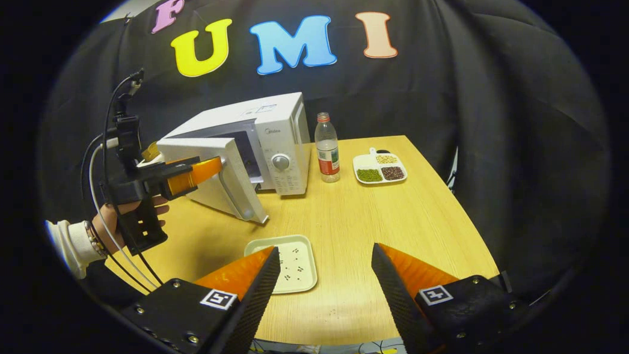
Which one is closer to the lens, the surface at [294, 152] or the surface at [463, 99], in this image?
Answer:
the surface at [294, 152]
Which one is closer to the lens, the surface at [432, 285] or the surface at [387, 114], in this image?
Answer:
the surface at [432, 285]
Which one is closer to the lens, the surface at [317, 29] or the surface at [170, 96], in this image?
Answer:
the surface at [317, 29]
How far into the scene is the surface at [369, 59], counting from the camera (cm)?
Answer:
around 60.3 cm
What is the distance between the surface at [387, 114] and the surface at [369, 59], measured point to point (cm)?
Answer:
around 27.0 cm
